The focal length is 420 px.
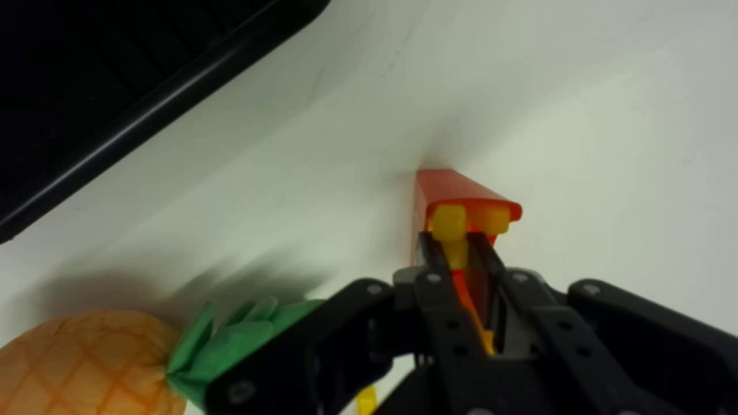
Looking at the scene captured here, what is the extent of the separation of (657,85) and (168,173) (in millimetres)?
255

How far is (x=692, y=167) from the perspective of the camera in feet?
0.764

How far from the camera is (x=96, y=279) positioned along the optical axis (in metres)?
0.239

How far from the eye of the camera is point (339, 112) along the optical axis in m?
0.212

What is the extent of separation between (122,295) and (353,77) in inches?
7.08

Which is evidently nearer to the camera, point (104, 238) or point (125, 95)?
point (125, 95)

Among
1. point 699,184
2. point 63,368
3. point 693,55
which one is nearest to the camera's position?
point 63,368

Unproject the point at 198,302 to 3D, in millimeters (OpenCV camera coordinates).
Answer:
(-101, 55, 247)

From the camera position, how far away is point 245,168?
22.0 cm

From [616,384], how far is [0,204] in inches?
9.74

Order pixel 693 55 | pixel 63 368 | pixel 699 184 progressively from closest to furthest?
pixel 63 368, pixel 693 55, pixel 699 184

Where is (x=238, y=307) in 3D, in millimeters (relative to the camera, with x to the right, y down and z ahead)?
(-73, 54, 234)

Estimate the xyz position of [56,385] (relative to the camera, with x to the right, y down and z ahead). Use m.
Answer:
(-0.138, 0.077, 0.185)

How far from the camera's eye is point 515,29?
20.2 centimetres

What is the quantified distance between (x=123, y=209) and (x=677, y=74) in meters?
0.295

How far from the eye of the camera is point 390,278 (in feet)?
0.813

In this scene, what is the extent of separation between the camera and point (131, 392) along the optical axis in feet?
0.627

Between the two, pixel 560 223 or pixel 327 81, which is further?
pixel 560 223

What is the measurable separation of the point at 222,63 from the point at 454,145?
118 mm

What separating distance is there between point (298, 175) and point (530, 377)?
160 millimetres

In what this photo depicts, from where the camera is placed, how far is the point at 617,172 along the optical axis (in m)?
0.231

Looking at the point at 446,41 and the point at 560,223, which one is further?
the point at 560,223

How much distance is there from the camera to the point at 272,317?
0.217 metres
